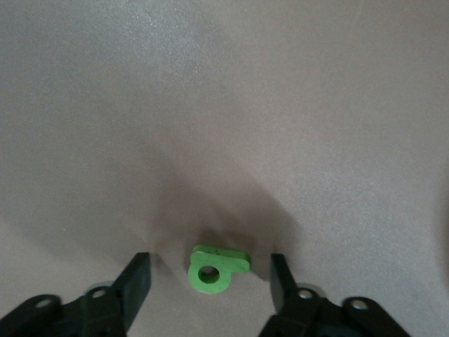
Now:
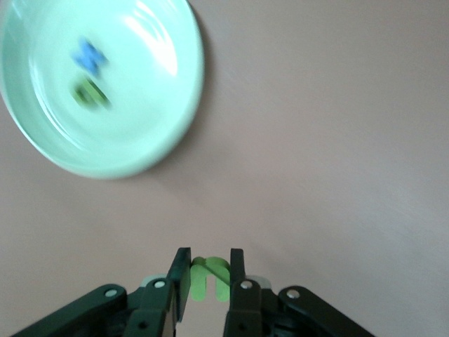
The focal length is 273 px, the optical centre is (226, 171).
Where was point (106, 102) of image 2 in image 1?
out of view
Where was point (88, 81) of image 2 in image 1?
out of view
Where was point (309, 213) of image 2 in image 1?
[194, 10]
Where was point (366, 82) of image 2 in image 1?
out of view
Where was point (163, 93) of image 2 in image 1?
out of view
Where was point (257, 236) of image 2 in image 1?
[100, 54]
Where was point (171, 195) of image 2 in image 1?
out of view
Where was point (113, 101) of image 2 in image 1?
out of view
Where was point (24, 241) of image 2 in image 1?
out of view
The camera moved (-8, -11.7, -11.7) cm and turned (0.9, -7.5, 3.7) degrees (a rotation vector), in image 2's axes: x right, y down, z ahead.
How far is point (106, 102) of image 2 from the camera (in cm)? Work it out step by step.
Match in image 1: out of view, so can't triangulate
Depth by eye ≈ 26.4 cm
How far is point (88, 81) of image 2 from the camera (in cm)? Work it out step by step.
Match in image 1: out of view, so can't triangulate
Depth by eye ≈ 25.7 cm
